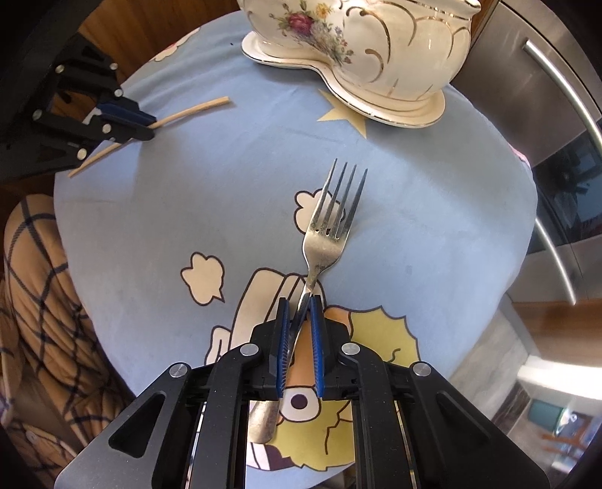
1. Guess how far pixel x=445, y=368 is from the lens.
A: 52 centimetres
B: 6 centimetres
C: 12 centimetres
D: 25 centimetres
C: 12 centimetres
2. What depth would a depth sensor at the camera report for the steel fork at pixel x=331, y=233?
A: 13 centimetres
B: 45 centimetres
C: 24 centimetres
A: 13 centimetres
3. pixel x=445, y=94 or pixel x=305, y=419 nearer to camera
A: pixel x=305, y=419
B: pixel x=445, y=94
A: pixel x=305, y=419
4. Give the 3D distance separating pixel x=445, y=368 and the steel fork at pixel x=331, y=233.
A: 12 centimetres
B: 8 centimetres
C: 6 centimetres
A: 12 centimetres
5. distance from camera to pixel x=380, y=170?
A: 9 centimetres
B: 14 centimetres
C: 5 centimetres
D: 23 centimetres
B: 14 centimetres
